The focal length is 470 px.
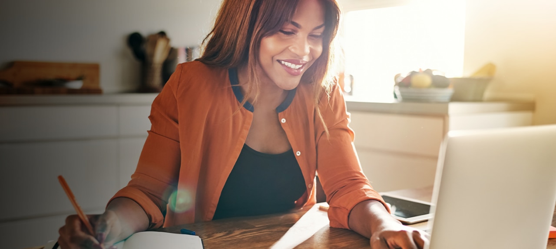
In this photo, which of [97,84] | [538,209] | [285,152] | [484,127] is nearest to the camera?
[538,209]

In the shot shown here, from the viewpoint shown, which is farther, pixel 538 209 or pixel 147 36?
pixel 147 36

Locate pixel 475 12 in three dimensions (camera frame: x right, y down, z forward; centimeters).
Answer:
(85, -48, 202)

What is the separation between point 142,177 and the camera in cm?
90

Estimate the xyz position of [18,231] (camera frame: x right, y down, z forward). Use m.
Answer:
(-1.09, 0.45, 1.97)

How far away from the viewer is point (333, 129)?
3.58 feet

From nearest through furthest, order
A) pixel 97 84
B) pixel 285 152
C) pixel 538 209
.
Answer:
pixel 538 209, pixel 285 152, pixel 97 84

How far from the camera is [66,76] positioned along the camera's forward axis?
2.20 meters

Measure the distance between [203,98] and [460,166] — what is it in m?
0.64

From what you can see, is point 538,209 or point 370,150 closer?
point 538,209

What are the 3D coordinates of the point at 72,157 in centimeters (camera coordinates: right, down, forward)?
(-90, 14, 207)

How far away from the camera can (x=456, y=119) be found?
1.74m

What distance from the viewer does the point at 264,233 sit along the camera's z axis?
81 cm

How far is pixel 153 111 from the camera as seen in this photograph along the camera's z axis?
0.99 metres

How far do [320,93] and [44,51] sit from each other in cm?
157

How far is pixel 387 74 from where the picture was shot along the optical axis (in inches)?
99.7

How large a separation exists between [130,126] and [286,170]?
131cm

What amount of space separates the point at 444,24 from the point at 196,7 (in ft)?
4.15

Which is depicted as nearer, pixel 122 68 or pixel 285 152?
pixel 285 152

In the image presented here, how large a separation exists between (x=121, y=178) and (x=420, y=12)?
1.65 m

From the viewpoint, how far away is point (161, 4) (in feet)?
7.99

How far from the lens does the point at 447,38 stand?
2217mm

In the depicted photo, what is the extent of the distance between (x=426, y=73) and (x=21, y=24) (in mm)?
1761
